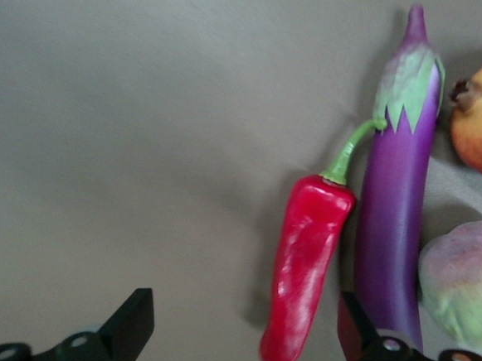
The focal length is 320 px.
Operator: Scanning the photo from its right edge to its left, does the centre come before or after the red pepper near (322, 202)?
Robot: After
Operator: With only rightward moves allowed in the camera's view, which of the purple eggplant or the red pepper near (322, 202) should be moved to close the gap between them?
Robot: The red pepper
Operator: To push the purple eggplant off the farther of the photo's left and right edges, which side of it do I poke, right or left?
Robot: Right
